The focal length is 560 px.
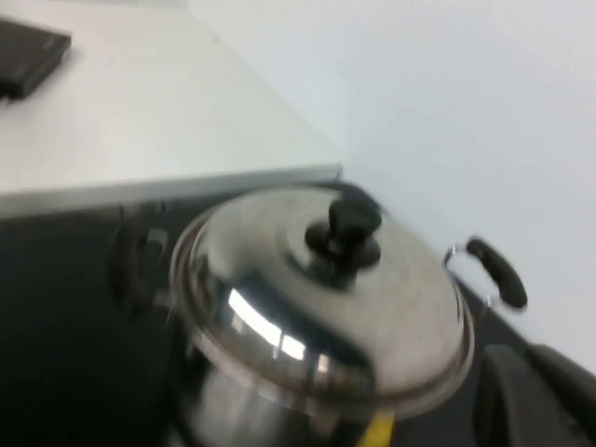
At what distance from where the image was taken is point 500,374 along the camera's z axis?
0.100 meters

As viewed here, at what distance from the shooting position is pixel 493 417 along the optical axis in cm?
10.4

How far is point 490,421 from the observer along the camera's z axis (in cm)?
10.6

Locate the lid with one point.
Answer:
[317,288]

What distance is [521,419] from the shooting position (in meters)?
0.084
